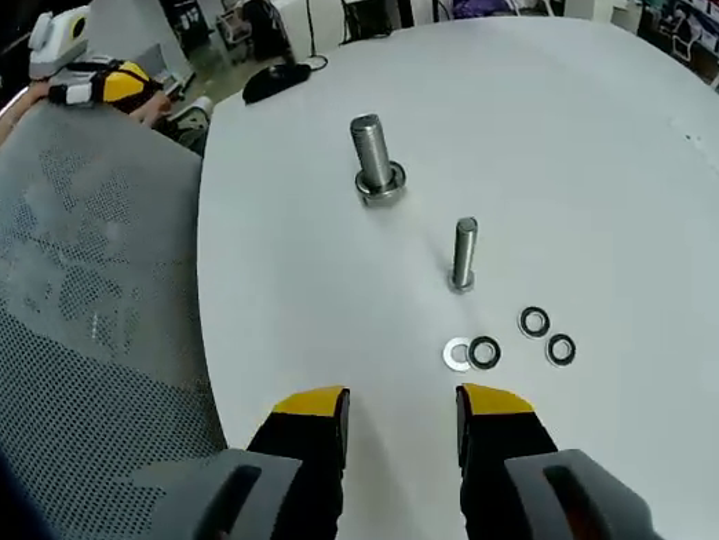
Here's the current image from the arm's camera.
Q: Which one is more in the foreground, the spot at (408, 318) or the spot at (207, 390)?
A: spot at (408, 318)
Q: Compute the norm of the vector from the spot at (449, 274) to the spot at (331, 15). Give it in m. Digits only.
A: 2.023
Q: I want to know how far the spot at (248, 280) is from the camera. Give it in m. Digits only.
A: 0.207
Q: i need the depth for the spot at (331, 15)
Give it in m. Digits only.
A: 1.336
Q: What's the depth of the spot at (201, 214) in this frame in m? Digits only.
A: 0.264
